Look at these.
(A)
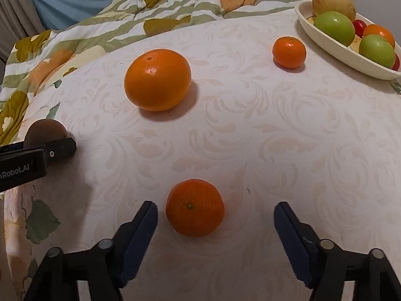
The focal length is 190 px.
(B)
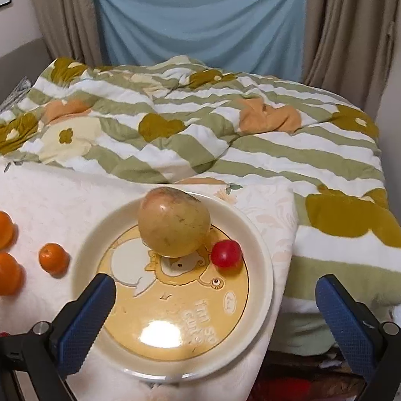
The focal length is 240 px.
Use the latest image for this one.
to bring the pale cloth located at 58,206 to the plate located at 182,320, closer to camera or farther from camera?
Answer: closer
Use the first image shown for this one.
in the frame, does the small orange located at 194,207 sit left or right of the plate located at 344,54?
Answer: left
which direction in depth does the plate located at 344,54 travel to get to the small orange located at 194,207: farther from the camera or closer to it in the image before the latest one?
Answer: closer
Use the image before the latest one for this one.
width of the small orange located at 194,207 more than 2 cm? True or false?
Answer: true
